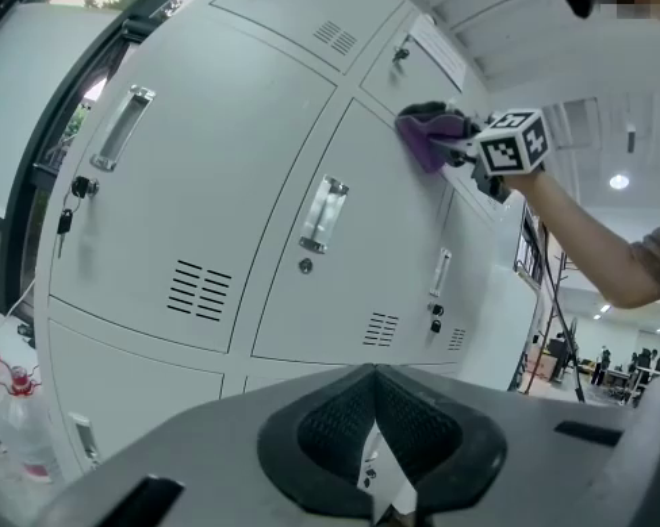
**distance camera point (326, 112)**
26.9 centimeters.

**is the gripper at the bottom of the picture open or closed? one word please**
closed

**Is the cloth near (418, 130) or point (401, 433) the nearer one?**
Point (401, 433).

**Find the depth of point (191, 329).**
23.3 centimeters.

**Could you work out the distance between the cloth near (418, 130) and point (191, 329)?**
46.5 centimeters.

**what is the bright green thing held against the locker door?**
it's actually purple, not green, and looks like a soft cloth or pad.

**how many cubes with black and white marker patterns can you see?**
there's just one, near the person's hand.

